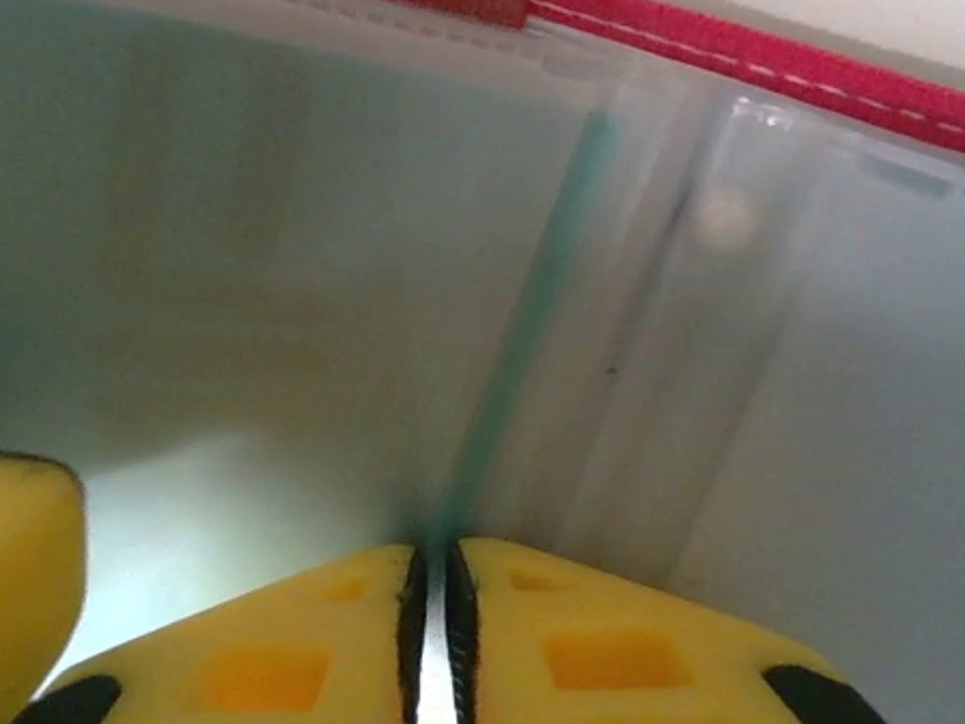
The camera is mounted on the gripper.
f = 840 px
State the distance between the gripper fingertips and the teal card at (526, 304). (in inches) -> 1.4 in
